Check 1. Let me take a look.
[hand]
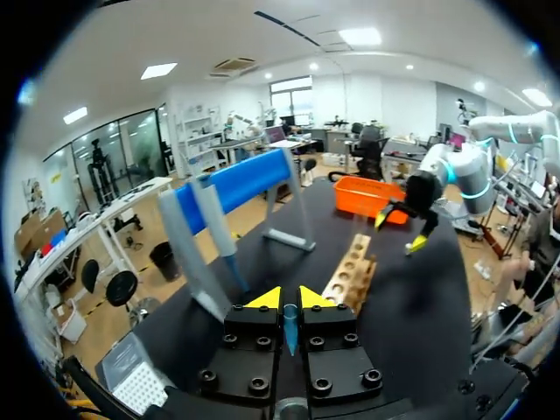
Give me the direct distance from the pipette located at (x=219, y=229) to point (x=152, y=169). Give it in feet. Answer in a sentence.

Measured in 3D, the distance from the pipette located at (x=219, y=229) to point (x=152, y=169) is 19.7 ft.

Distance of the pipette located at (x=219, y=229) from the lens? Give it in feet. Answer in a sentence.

The camera sees the pipette located at (x=219, y=229) at a depth of 0.8 ft.

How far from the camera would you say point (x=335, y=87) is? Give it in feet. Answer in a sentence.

The camera is separated from point (x=335, y=87) by 13.8 ft.

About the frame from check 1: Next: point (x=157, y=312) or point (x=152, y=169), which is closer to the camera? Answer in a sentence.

Looking at point (x=157, y=312) and point (x=152, y=169), the camera sits closer to point (x=157, y=312).

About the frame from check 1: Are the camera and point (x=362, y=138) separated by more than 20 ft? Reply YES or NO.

NO.

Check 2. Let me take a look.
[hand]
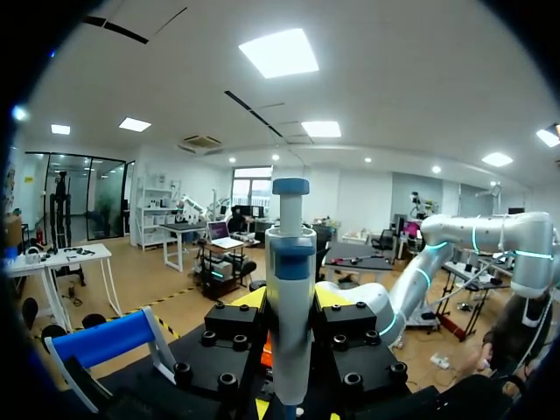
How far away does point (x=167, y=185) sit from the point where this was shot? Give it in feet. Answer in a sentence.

From the lens, point (x=167, y=185) is about 13.4 ft away.

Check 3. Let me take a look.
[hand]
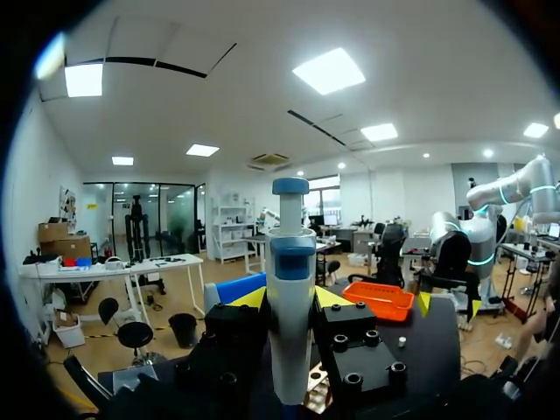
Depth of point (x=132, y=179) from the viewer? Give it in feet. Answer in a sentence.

Relative to the camera, point (x=132, y=179) sits at a depth of 12.9 ft.

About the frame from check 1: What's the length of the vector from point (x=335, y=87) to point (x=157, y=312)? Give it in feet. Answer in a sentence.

In the real scene, point (x=335, y=87) and point (x=157, y=312) are separated by 19.1 ft, point to point.

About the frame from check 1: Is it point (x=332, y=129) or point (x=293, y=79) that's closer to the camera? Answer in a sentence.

Depth-wise, of point (x=332, y=129) and point (x=293, y=79), the nearer is point (x=332, y=129).

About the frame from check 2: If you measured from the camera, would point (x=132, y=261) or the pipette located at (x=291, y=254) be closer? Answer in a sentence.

Point (x=132, y=261) and the pipette located at (x=291, y=254) differ in depth, and the closer of them is the pipette located at (x=291, y=254).

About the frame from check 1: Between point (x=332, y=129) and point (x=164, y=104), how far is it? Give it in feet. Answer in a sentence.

Point (x=164, y=104) and point (x=332, y=129) are 14.6 ft apart.

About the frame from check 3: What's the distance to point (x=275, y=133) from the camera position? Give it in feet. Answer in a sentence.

The distance between the lens and point (x=275, y=133) is 10.0 ft.

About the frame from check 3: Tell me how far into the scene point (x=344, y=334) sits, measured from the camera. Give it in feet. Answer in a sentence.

From where the picture was taken, point (x=344, y=334) is about 0.2 ft away.

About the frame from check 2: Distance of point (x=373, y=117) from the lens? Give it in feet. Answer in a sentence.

The depth of point (x=373, y=117) is 7.2 ft.

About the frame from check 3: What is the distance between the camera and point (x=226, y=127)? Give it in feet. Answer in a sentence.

As far as I can tell, point (x=226, y=127) is 8.7 ft from the camera.

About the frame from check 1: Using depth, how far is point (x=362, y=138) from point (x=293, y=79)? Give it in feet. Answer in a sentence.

The segment joining point (x=362, y=138) and point (x=293, y=79) has a length of 12.9 ft.

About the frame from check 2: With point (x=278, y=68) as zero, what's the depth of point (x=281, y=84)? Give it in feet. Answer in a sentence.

Point (x=281, y=84) is farther from the camera than point (x=278, y=68) by 1.2 ft.

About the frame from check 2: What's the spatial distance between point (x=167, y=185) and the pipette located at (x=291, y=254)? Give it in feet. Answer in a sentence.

A straight line from point (x=167, y=185) to the pipette located at (x=291, y=254) would be 17.1 ft long.

